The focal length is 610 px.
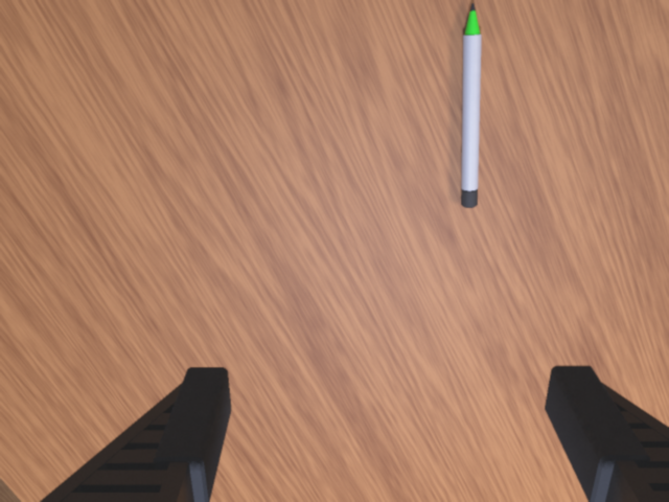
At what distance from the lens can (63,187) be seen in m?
0.354

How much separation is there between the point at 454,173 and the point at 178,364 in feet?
0.706

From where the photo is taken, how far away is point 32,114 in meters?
0.338

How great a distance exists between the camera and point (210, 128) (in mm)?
334

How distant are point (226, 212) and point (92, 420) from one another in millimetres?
189

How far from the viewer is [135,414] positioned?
1.375ft

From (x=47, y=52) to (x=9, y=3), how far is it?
0.094 ft

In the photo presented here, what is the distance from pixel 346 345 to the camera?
0.385 meters

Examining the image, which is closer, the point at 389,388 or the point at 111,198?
the point at 111,198

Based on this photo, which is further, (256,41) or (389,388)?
(389,388)

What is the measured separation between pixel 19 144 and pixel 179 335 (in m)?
0.146

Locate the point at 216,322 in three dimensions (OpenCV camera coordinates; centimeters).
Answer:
(-7.4, 4.5, 38.5)

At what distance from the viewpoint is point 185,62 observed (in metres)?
0.321

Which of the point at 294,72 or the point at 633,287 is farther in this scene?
the point at 633,287

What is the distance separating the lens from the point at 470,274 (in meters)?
0.359

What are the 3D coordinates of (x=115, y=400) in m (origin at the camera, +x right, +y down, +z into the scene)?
(-0.149, 0.102, 0.415)

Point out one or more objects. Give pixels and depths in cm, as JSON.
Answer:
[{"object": "pen", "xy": [470, 111], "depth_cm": 31.2}]

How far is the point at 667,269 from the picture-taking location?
350 mm
